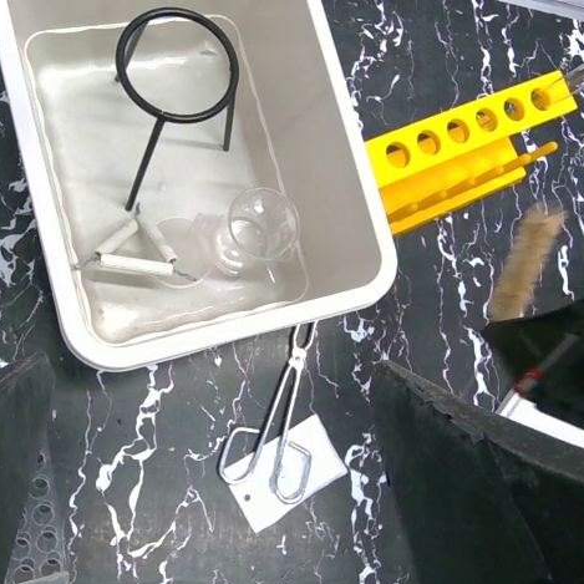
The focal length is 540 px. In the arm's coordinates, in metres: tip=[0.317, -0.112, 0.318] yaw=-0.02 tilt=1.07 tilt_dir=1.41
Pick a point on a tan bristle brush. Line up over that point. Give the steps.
Tan bristle brush: pixel (542, 218)
Going straight down, the gripper lands at: (119, 387)
Offset right in the image ≈ 0.300 m
Offset up in the image ≈ 0.126 m
Image right, in the arm's axes = (cos(yaw), sin(yaw)) = (cos(-0.02), sin(-0.02)) = (1.000, -0.020)
Image up, in the arm's axes = (-sin(yaw), cos(yaw)) = (0.020, 1.000)
Move = offset right × image right + offset up × image up = 0.300 × (1.000, -0.020) + 0.126 × (0.020, 1.000) = (0.303, 0.120) m
Target = tip + move = (0.317, -0.112) + (0.303, 0.120) = (0.620, 0.008) m
Distance to move = √(0.303² + 0.120²) = 0.326 m
Lined up to begin with (within 0.02 m)? 0.326 ≥ 0.02, so no
